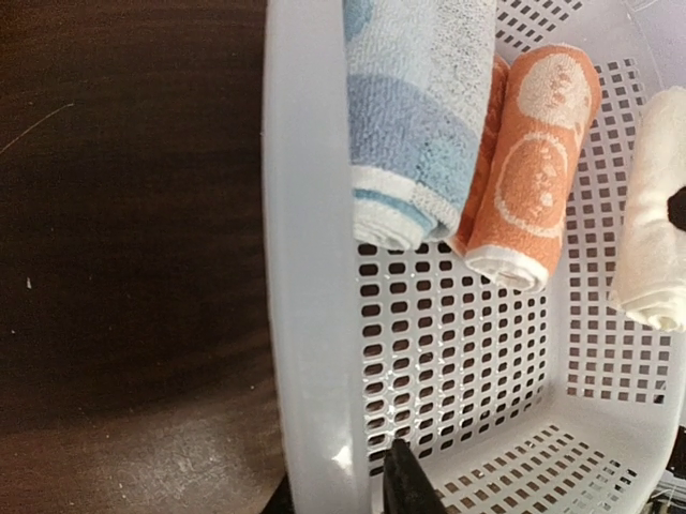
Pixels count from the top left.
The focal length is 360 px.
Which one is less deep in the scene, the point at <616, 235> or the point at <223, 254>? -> point at <223, 254>
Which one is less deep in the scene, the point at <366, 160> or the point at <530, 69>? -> point at <366, 160>
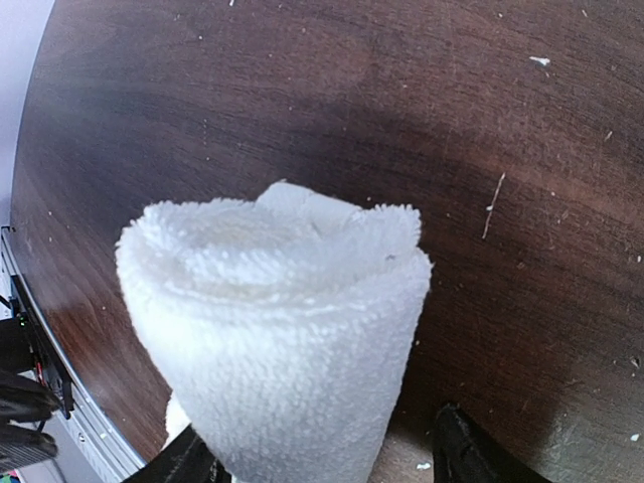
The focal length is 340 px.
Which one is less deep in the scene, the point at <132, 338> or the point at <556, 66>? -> point at <556, 66>
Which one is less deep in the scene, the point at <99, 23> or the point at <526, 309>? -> point at <526, 309>
